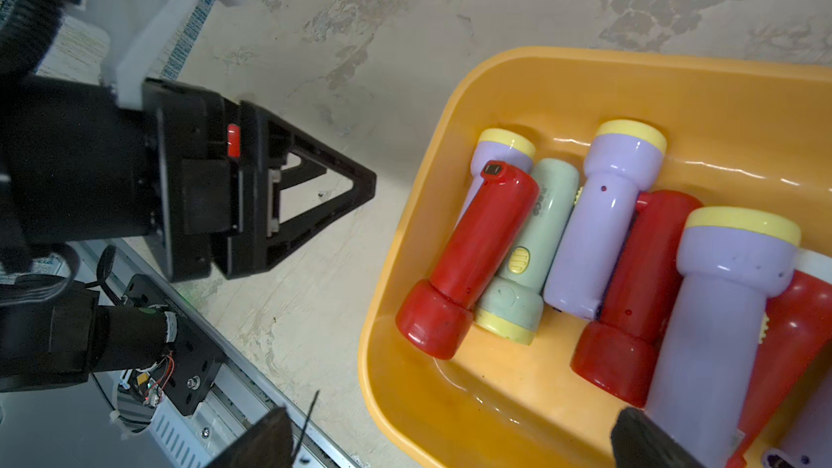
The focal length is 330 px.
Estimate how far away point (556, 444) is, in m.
0.229
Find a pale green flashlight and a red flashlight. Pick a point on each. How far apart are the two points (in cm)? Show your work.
Pale green flashlight: pixel (510, 304), depth: about 22.0 cm
Red flashlight: pixel (435, 316), depth: about 21.6 cm
Gap in the image plane: about 5.0 cm
Depth gap = 22.0 - 21.6 = 0.4 cm
Total distance = sqrt(gap in the image plane^2 + depth gap^2) = sqrt(5.0^2 + 0.4^2) = 5.0 cm
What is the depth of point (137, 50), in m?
0.129
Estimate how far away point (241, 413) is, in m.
0.344
